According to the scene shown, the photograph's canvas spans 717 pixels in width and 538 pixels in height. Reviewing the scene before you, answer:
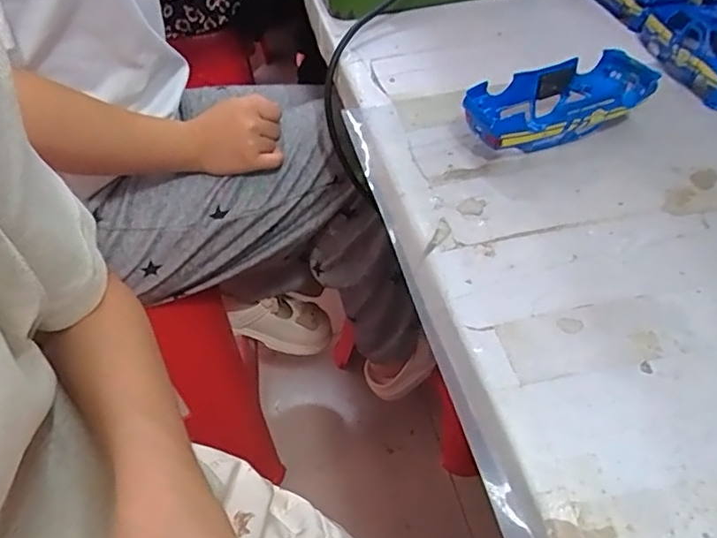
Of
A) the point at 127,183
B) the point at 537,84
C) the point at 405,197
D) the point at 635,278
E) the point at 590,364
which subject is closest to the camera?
the point at 590,364

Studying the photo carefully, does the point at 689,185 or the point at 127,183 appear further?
the point at 127,183

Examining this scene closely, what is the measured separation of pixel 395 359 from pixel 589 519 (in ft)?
2.078

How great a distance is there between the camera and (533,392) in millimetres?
276

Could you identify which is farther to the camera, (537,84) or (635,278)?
(537,84)

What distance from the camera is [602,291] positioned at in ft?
1.045

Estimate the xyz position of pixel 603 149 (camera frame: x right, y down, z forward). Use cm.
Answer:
(17.6, -8.6, 41.4)

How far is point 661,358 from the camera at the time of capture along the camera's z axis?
0.941 feet

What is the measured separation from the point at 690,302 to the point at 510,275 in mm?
97

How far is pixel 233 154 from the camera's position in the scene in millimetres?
563

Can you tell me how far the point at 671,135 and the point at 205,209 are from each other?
42.3 centimetres

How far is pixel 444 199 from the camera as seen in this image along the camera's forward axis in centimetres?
37.6

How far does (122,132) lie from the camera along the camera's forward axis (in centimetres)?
49.0

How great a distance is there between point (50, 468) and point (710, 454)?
1.096 ft

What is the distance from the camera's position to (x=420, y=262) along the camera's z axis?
347mm

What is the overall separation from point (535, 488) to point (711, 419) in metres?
0.093

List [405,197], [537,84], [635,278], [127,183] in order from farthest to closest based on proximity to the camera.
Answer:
[127,183], [537,84], [405,197], [635,278]

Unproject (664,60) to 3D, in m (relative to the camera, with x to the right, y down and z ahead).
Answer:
(0.259, -0.176, 0.490)

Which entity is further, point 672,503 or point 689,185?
point 689,185

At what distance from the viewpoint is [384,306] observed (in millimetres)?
761

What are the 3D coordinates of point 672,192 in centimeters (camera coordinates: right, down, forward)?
(20.6, -5.0, 37.7)

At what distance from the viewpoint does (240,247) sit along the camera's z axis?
0.627 m

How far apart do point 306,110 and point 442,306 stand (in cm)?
37.2
